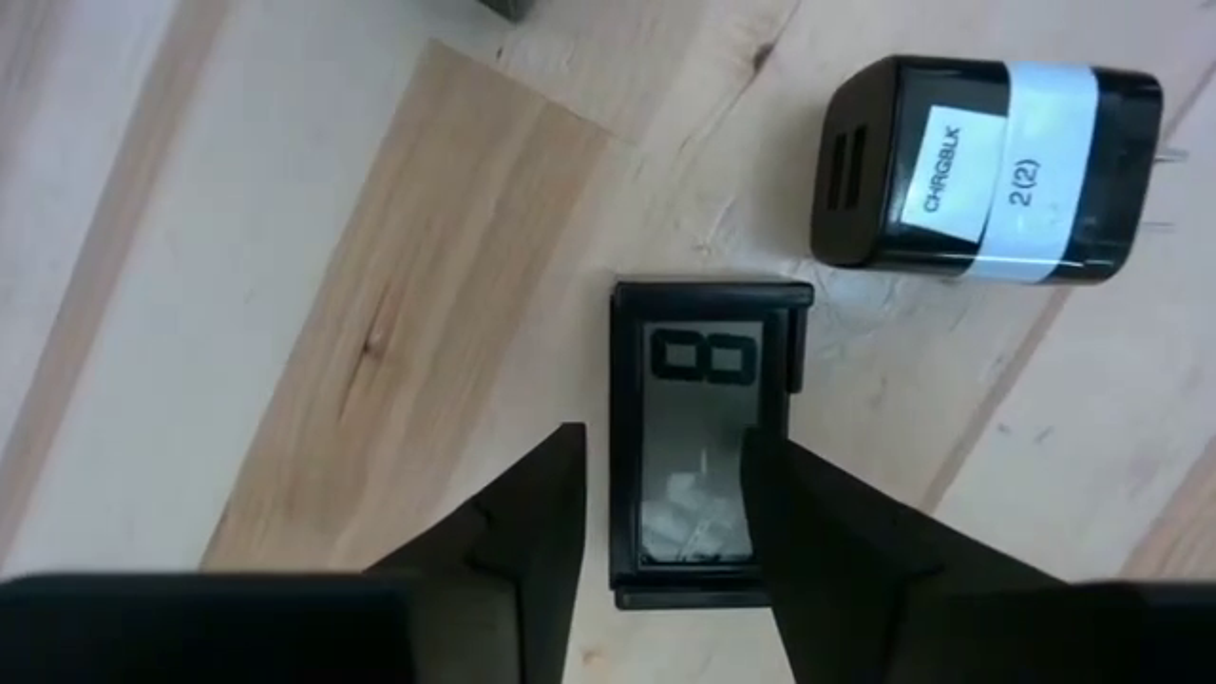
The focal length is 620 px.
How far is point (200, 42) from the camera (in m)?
0.11
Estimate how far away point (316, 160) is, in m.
0.12
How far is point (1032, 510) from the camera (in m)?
0.13
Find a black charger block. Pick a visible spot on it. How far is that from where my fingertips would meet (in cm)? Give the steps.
Where the fingertips would meet: at (668, 450), depth ≈ 10.9 cm
Black charger block: at (979, 170), depth ≈ 8.7 cm
Ahead = object depth - fingertip depth = 8.7 - 10.9 = -2.2 cm
Right of the fingertips ≈ 4.2 cm
Down from the fingertips ≈ -4.4 cm
Distance = sqrt(ahead^2 + right^2 + down^2) = sqrt((-2.2)^2 + 4.2^2 + (-4.4)^2) = 6.5 cm
